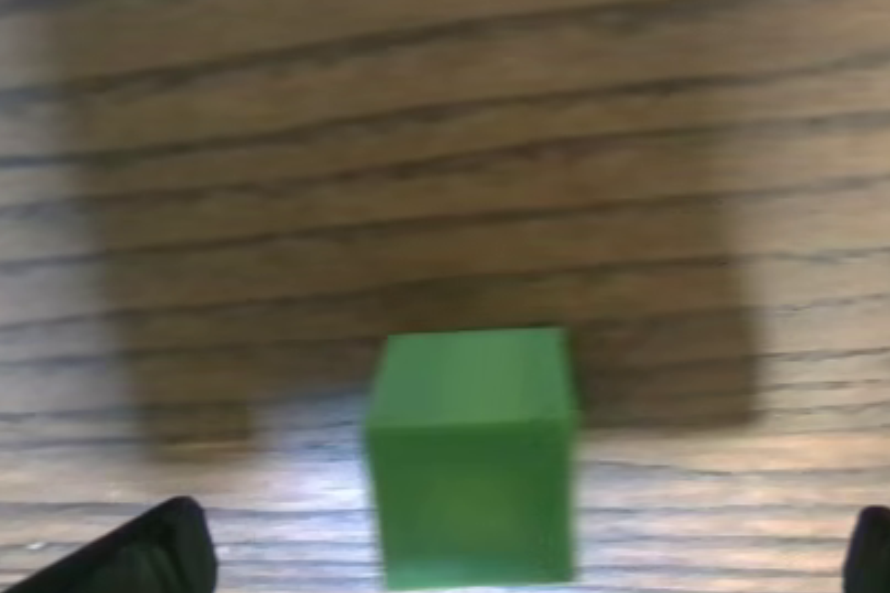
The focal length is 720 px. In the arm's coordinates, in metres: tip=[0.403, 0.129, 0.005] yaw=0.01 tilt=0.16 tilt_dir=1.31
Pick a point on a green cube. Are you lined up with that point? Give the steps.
Green cube: at (468, 457)
Going straight down, the gripper lands at: (527, 542)
Error right in the picture ~ -0.008 m
Error up in the picture ~ 0.016 m
Picture right, in the arm's axes = (cos(yaw), sin(yaw)) = (cos(0.01), sin(0.01)) = (1.000, 0.010)
Picture up, in the arm's axes = (-sin(yaw), cos(yaw)) = (-0.010, 1.000)
Move = error right * picture right + error up * picture up = -0.008 * (1.000, 0.010) + 0.016 * (-0.010, 1.000) = (-0.008, 0.016) m
Target = tip + move = (0.403, 0.129) + (-0.008, 0.016) = (0.395, 0.145) m
Distance to move = sqrt((-0.008)**2 + 0.016**2) = 0.018 m
Lined up (within 0.02 m)? 0.018 < 0.02, so yes
